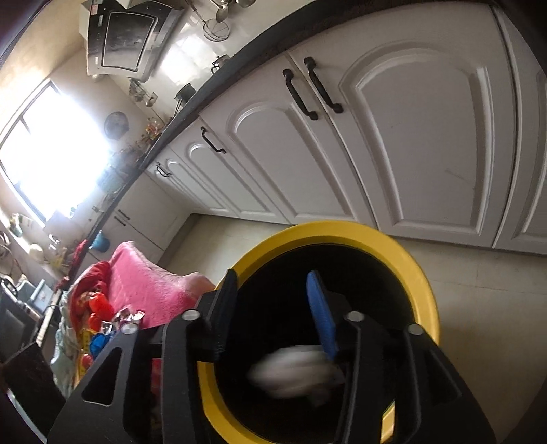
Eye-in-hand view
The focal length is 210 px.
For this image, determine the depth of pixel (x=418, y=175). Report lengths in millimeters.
It's 366 millimeters away.
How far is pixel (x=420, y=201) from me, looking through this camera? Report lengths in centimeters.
About 41.7 centimeters.
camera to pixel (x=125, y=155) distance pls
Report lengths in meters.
It's 1.703 meters away.
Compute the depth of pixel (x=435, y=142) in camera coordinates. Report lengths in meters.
About 0.280 meters from the camera.
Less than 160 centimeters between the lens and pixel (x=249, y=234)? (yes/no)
Yes
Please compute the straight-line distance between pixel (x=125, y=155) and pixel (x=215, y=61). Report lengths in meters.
That's roughly 1.548 meters.
